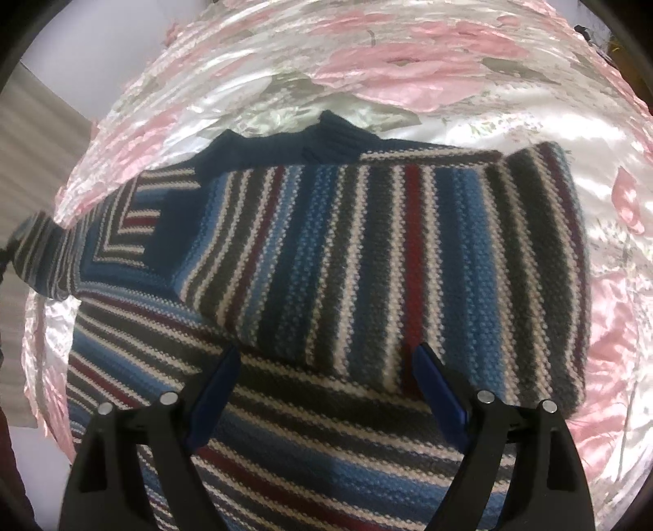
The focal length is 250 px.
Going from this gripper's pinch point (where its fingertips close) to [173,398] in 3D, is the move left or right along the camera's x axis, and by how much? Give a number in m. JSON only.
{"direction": "left", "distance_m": 0.054}

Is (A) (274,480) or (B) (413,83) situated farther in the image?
(B) (413,83)

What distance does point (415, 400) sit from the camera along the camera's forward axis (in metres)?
0.12

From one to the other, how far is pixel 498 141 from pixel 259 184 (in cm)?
21.3

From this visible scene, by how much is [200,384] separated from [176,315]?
5.28 inches

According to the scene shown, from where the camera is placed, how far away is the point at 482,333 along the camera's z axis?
11.6 centimetres

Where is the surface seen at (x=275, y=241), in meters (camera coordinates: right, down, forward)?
(-0.037, -0.027, 0.179)

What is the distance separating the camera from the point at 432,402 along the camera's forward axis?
0.284ft

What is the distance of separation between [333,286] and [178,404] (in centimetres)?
11.0

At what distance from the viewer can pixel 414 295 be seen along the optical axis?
13.7 cm

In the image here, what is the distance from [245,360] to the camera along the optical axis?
16.2 cm

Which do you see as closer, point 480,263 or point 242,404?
point 480,263

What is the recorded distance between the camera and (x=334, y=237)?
0.540ft

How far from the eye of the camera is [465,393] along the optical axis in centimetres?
7.2

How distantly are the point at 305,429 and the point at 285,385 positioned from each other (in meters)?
0.03

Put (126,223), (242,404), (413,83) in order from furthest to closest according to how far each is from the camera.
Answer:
(126,223) → (413,83) → (242,404)

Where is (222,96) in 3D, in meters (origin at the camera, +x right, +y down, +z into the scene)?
(-0.157, -0.272, 0.281)

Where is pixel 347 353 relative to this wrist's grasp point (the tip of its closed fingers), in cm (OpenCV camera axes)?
(1.0, 0.5, 0.4)

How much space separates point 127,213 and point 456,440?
378mm

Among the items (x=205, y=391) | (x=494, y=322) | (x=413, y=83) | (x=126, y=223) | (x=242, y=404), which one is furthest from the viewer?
(x=126, y=223)

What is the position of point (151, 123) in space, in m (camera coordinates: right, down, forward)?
(-0.335, -0.295, 0.323)

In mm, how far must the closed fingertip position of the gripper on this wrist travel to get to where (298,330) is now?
25

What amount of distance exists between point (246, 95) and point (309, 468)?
1.331ft

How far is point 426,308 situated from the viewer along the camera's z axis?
0.13 m

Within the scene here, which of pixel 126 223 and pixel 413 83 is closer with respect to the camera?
pixel 413 83

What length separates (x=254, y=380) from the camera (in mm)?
155

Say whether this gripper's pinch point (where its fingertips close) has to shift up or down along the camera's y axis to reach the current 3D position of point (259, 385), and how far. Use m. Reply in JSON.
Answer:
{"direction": "down", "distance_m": 0.036}
